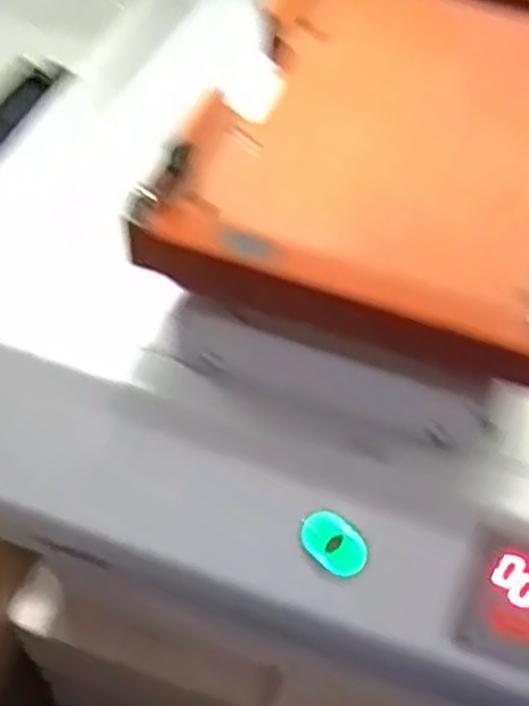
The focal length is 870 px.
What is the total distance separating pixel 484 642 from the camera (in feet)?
0.980

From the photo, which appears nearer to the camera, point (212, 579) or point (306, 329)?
point (306, 329)

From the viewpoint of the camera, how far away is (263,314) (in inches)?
12.22

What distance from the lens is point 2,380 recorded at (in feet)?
1.185

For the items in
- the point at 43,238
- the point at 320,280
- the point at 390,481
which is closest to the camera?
the point at 320,280

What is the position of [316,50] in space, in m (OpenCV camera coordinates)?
(0.022, -0.126, 0.375)

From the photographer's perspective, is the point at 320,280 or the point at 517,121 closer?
the point at 320,280

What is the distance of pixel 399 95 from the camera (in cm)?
36.2

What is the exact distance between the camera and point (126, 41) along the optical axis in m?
0.457

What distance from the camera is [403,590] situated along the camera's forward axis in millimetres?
315

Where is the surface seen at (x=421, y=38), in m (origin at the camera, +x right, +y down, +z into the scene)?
(0.068, -0.135, 0.384)

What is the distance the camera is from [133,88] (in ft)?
1.460

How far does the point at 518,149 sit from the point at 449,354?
102mm

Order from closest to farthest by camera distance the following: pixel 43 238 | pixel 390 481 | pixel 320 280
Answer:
pixel 320 280 < pixel 390 481 < pixel 43 238

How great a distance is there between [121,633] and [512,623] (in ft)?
1.277

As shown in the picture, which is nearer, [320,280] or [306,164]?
[320,280]

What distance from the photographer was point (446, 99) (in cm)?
36.2

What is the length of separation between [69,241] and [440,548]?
0.213 metres

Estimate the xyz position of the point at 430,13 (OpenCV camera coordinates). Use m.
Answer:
(0.073, -0.148, 0.392)

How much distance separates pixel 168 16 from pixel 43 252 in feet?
0.554

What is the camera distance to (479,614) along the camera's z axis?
0.983 feet

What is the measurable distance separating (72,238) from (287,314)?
0.451 feet

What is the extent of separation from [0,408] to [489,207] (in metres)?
0.212
